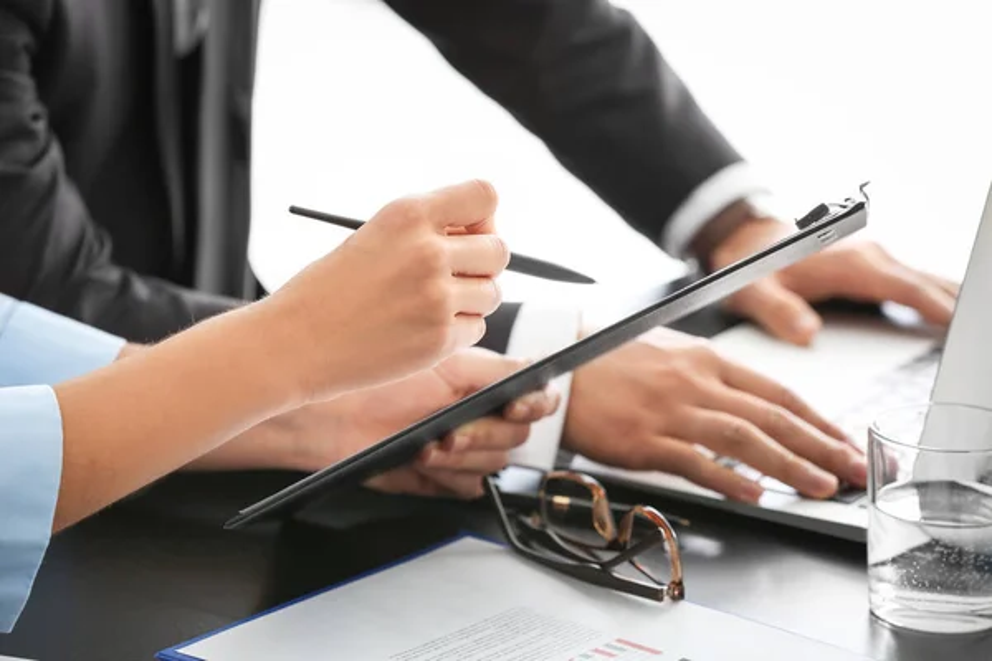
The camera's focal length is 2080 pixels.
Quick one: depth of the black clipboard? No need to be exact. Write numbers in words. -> thirty-five inches
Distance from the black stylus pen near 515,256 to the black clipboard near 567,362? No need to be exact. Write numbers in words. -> three inches
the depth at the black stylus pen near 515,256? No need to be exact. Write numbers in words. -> thirty-seven inches
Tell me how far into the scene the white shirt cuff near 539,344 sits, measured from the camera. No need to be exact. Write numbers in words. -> forty-two inches
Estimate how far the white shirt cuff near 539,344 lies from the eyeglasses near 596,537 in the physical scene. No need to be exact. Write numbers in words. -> five inches
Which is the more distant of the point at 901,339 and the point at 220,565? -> the point at 901,339
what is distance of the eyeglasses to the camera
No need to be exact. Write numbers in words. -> thirty-eight inches
